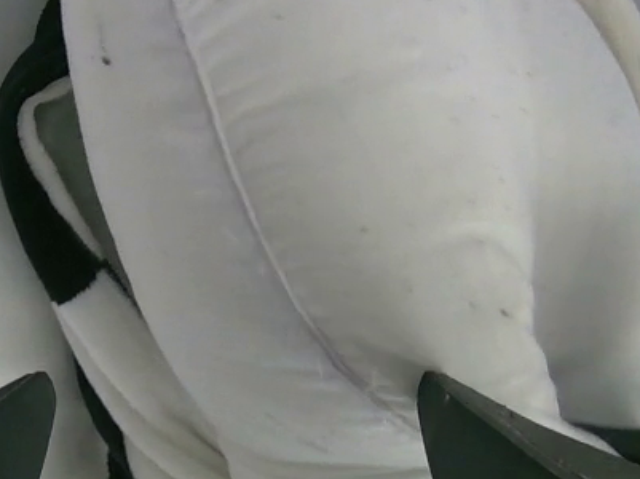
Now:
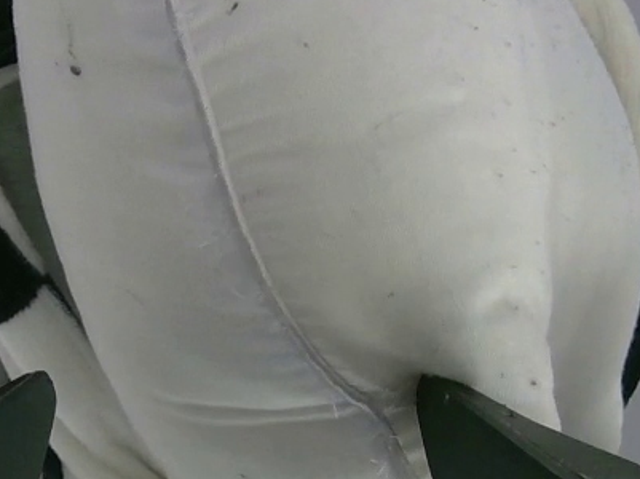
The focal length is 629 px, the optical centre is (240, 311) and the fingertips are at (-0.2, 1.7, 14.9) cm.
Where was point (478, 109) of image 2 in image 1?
[434, 65]
